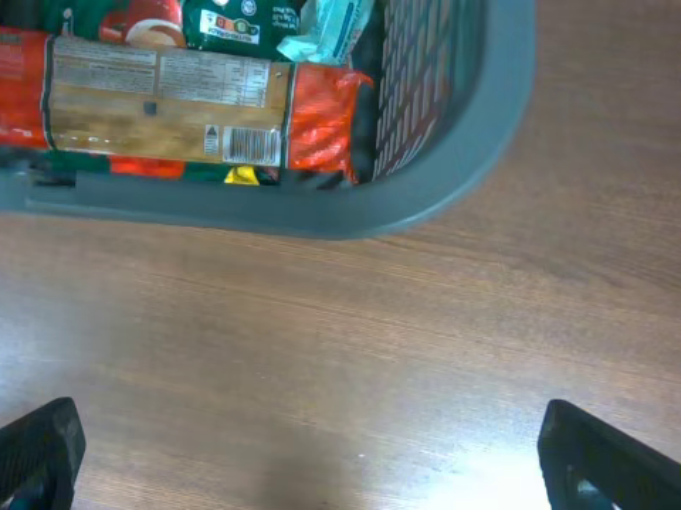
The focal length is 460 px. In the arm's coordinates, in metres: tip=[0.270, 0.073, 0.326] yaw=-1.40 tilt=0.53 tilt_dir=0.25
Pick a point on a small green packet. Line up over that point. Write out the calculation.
Small green packet: pixel (236, 27)
Where the gripper would land: (331, 326)
Gap right in the image ≈ -0.074 m
Gap up in the image ≈ 0.237 m
Image right, in the arm's axes = (cos(yaw), sin(yaw)) = (cos(-1.40), sin(-1.40)) = (0.170, -0.985)
Image up, in the arm's axes = (-sin(yaw), cos(yaw)) = (0.985, 0.170)
Move = gap right × image right + gap up × image up = -0.074 × (0.170, -0.985) + 0.237 × (0.985, 0.170) = (0.221, 0.113) m
Goal = tip + move = (0.270, 0.073) + (0.221, 0.113) = (0.491, 0.186) m
Distance to move = √(0.221² + 0.113²) = 0.248 m
Lined up before moving (within 0.02 m)? 0.248 ≥ 0.02, so no
